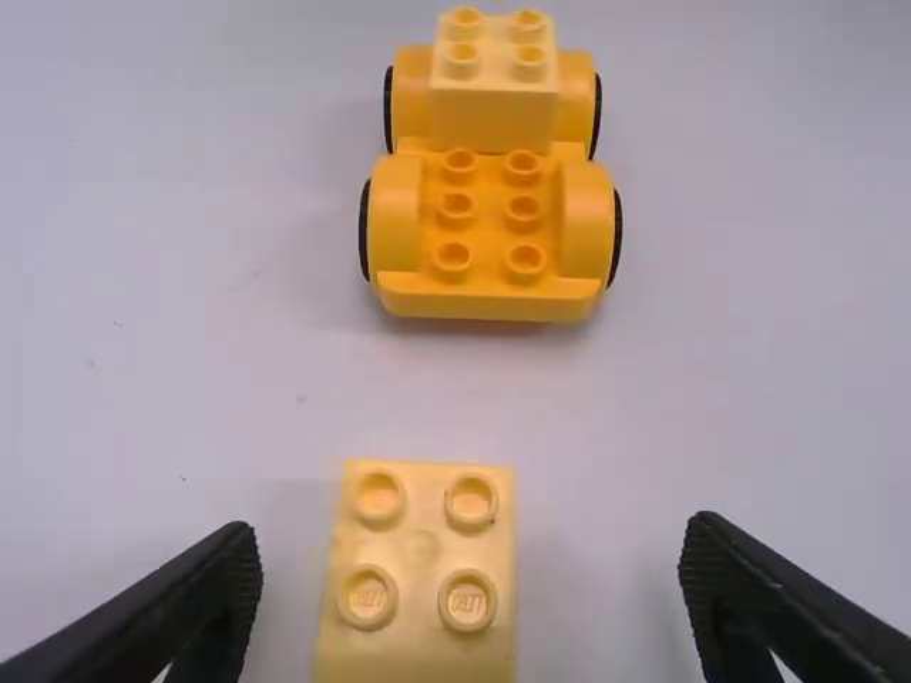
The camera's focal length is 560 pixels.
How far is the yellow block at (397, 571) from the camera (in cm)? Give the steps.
True span ≈ 3.1 cm
Edge pixels: (328, 571), (515, 571)
Span in pixels = 515 - 328 = 187 px
Depth = focal length · true span / span in pixels = 560 · 3.1 / 187 = 9.3 cm
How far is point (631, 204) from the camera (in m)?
0.170
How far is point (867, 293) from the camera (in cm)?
15.4
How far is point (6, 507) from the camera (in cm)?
11.7
